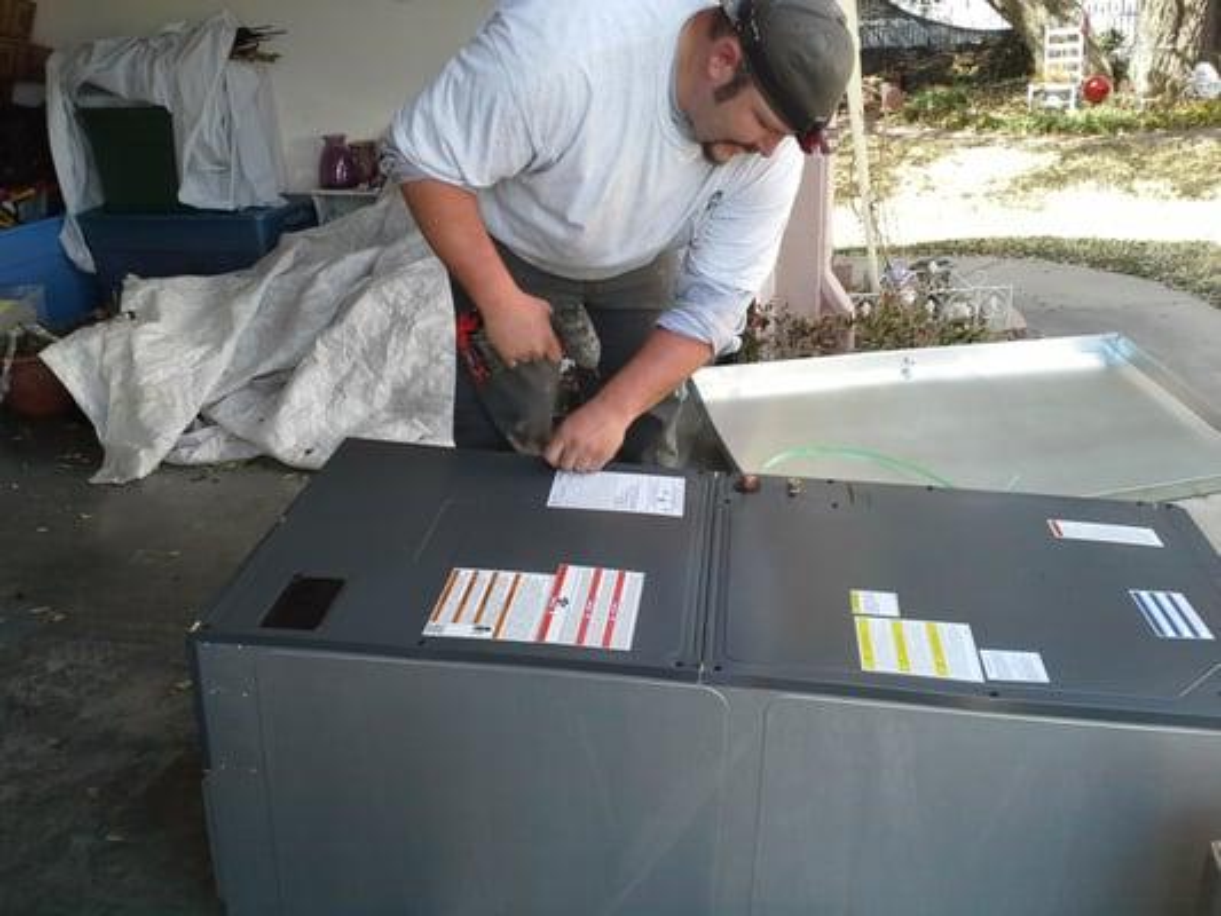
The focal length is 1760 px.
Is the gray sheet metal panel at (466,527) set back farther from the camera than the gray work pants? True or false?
false

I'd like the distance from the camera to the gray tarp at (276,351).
about 4.18m

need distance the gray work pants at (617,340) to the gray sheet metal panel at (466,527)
about 0.58m

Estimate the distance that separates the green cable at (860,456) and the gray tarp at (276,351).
about 1.55m

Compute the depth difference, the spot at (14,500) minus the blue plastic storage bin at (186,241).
about -1.01m

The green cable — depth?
about 3.33m

